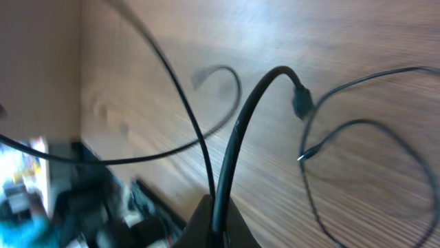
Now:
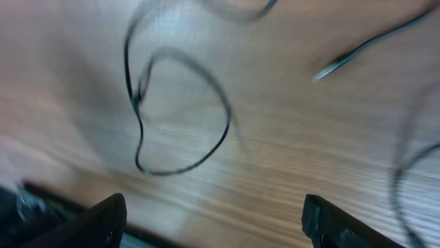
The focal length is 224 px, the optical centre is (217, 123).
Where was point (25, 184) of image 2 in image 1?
[137, 181]
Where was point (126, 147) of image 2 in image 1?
[269, 192]
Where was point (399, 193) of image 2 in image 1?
out of view
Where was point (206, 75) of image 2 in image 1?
[417, 160]
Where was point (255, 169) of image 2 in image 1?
out of view
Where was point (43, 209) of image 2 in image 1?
[152, 213]
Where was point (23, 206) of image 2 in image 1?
[132, 199]
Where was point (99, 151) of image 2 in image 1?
[234, 184]
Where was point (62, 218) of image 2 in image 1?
[169, 229]
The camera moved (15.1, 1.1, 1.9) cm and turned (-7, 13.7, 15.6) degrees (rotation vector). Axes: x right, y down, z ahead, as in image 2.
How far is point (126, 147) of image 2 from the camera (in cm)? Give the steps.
In image 1: (269, 192)
Lens distortion: small
With the camera's turn undone = (269, 192) rotated by (7, -13.7, -15.6) degrees = (226, 153)
Shift in x = 226 − 126 = 100 px
Pixels from centre = 226 − 217 = 9 px
Depth = (focal length × move right − pixels from centre × move ahead) / shift = (224 × 15.1 − 9 × 1.9) / 100 = (3382.4 − 17.1) / 100 = 3365.3 / 100 = 33.7 cm
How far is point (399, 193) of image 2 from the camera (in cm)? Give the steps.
In image 1: out of view, so can't triangulate
Depth ≈ 20.5 cm
